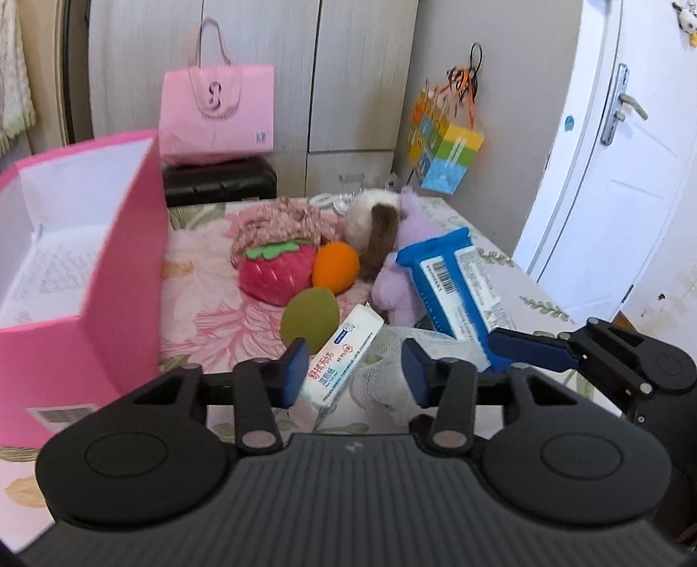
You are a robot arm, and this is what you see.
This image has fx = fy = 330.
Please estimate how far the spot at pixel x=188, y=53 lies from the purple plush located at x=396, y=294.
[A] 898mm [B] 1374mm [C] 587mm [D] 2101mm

[A] 898mm

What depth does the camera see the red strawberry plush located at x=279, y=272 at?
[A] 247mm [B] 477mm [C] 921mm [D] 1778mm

[A] 247mm

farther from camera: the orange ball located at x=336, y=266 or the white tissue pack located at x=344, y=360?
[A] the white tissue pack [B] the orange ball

[B] the orange ball

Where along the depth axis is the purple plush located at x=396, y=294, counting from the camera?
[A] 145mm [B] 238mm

[B] 238mm

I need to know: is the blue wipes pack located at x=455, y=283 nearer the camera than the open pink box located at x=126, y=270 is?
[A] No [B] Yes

[A] No

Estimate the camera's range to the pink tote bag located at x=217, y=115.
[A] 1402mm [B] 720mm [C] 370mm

[B] 720mm

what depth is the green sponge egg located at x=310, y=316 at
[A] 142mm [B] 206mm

[B] 206mm

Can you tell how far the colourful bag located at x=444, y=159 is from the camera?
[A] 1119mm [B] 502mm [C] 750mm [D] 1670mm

[C] 750mm

